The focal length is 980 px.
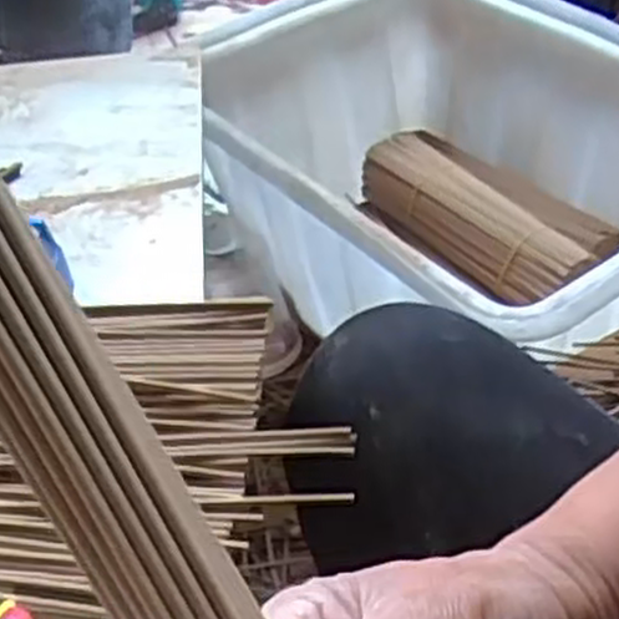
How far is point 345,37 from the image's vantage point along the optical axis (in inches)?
44.32

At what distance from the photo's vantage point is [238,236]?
42.02 inches

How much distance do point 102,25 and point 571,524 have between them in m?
0.835

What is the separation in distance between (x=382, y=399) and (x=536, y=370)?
0.082 meters

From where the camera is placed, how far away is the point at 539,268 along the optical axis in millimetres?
1020

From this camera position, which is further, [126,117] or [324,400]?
[126,117]

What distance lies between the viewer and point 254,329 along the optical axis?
53.4cm

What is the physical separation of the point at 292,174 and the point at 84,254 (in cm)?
27.9

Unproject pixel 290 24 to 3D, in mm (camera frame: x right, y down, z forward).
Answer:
(-20, -315, 1093)

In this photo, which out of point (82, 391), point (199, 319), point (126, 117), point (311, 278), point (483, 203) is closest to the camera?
point (82, 391)

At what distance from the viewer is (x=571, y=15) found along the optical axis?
102.0 cm

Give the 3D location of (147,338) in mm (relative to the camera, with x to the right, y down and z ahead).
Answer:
(-87, 16, 536)

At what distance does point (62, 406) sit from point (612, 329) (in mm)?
746

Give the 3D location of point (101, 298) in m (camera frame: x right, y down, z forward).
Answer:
(-0.133, -0.007, 0.643)

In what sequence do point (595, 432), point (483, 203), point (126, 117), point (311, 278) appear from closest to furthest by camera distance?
1. point (595, 432)
2. point (126, 117)
3. point (311, 278)
4. point (483, 203)

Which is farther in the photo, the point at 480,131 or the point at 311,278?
the point at 480,131

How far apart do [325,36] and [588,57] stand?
0.294 meters

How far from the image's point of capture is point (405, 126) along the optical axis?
48.15 inches

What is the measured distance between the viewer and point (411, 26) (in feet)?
3.794

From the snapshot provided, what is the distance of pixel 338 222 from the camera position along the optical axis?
0.815 meters

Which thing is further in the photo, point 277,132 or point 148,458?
point 277,132

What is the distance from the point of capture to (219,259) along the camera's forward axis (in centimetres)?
105.7
